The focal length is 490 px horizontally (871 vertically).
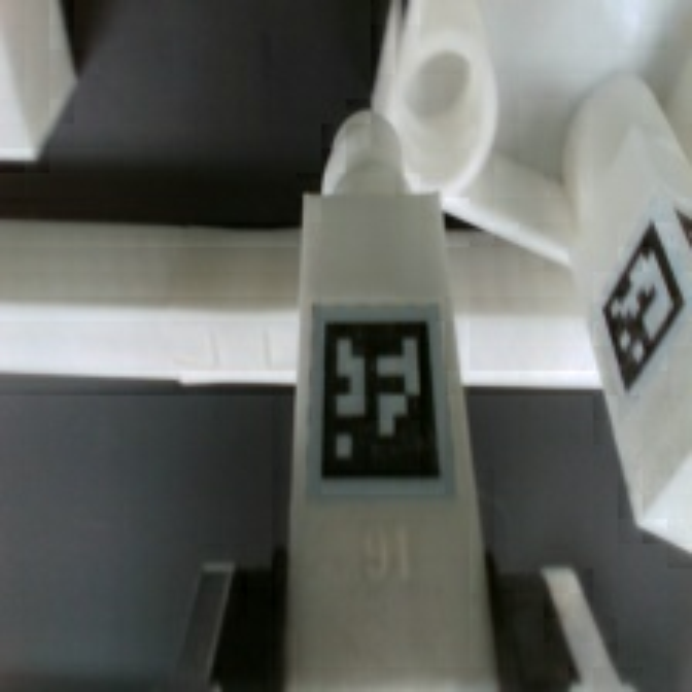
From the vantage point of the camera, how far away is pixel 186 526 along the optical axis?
27.8 centimetres

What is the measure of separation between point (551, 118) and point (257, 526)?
7.56 inches

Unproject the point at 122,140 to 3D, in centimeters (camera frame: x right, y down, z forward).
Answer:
(-8.6, -4.2, 18.4)

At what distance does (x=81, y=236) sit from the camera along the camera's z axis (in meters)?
0.193

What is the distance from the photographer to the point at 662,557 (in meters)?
0.279

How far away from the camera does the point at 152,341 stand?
18.0 centimetres

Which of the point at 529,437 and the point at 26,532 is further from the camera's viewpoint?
the point at 26,532

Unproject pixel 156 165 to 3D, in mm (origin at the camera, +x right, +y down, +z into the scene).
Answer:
(-75, -38, 188)

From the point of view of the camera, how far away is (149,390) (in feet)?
0.777

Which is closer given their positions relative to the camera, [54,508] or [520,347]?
[520,347]

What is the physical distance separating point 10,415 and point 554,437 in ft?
0.892

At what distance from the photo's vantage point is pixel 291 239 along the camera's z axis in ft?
0.634

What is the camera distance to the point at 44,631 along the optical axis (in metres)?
0.329

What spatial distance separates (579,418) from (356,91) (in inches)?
5.68

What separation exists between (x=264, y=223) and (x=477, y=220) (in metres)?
0.084

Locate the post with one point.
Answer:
(384, 372)

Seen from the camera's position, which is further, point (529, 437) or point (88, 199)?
point (529, 437)

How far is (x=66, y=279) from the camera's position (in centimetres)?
18.3
